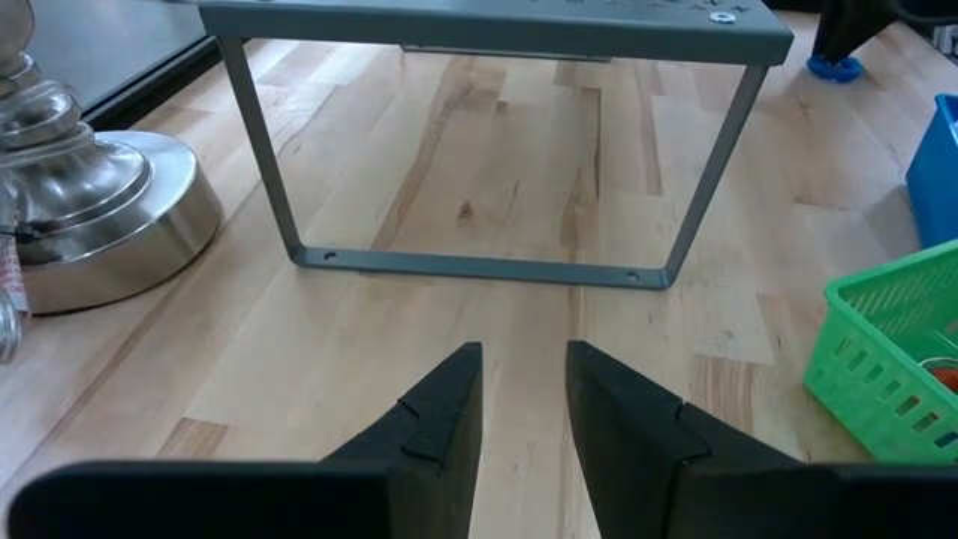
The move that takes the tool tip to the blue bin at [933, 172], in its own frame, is 271 mm right, 13 mm up and 210 mm forward.
